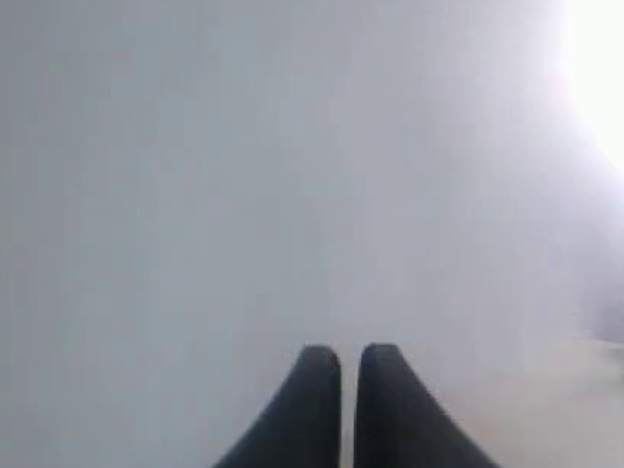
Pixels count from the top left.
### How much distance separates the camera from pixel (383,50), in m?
About 1.101 m.

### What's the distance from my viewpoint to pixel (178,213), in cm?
About 88.0 cm.

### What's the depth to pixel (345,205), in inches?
About 42.6 in.

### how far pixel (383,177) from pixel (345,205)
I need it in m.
About 0.096 m.

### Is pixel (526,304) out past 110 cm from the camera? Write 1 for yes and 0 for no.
1

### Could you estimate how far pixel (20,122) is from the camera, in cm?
About 73.8 cm.

